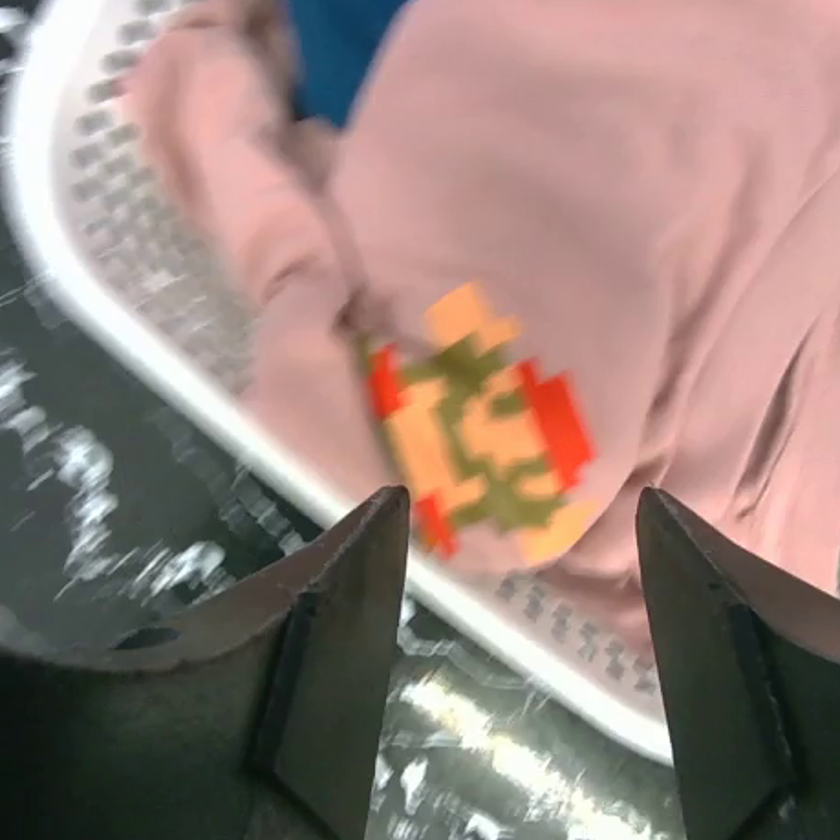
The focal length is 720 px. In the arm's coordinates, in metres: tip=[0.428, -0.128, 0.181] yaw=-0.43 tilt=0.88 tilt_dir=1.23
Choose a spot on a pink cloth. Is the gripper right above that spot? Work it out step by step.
Pink cloth: at (674, 187)
Spot straight below the gripper: (545, 481)
Error right in the image ≈ 0.036 m
Error up in the image ≈ 0.076 m
Image right, in the arm's axes = (cos(yaw), sin(yaw)) = (cos(-0.43), sin(-0.43)) = (0.909, -0.417)
Image up, in the arm's axes = (-sin(yaw), cos(yaw)) = (0.417, 0.909)
Move = error right * image right + error up * image up = 0.036 * (0.909, -0.417) + 0.076 * (0.417, 0.909) = (0.064, 0.054) m
Goal = tip + move = (0.428, -0.128) + (0.064, 0.054) = (0.492, -0.074) m
Distance to move = sqrt(0.064^2 + 0.054^2) = 0.084 m
Lined up (within 0.02 m)? 0.084 >= 0.02, so no
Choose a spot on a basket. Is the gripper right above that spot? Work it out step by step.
Basket: at (132, 277)
Spot straight below the gripper: (545, 481)
Error right in the image ≈ -0.144 m
Error up in the image ≈ 0.068 m
Image right, in the arm's axes = (cos(yaw), sin(yaw)) = (cos(-0.43), sin(-0.43)) = (0.909, -0.417)
Image up, in the arm's axes = (-sin(yaw), cos(yaw)) = (0.417, 0.909)
Move = error right * image right + error up * image up = -0.144 * (0.909, -0.417) + 0.068 * (0.417, 0.909) = (-0.103, 0.122) m
Goal = tip + move = (0.428, -0.128) + (-0.103, 0.122) = (0.325, -0.006) m
Distance to move = sqrt((-0.103)^2 + 0.122^2) = 0.160 m
Lined up (within 0.02 m)? 0.160 >= 0.02, so no
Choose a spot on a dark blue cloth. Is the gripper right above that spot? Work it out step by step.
Dark blue cloth: at (344, 8)
Spot straight below the gripper: (545, 481)
Error right in the image ≈ -0.062 m
Error up in the image ≈ 0.147 m
Image right, in the arm's axes = (cos(yaw), sin(yaw)) = (cos(-0.43), sin(-0.43)) = (0.909, -0.417)
Image up, in the arm's axes = (-sin(yaw), cos(yaw)) = (0.417, 0.909)
Move = error right * image right + error up * image up = -0.062 * (0.909, -0.417) + 0.147 * (0.417, 0.909) = (0.005, 0.159) m
Goal = tip + move = (0.428, -0.128) + (0.005, 0.159) = (0.433, 0.031) m
Distance to move = sqrt(0.005^2 + 0.159^2) = 0.159 m
Lined up (within 0.02 m)? 0.159 >= 0.02, so no
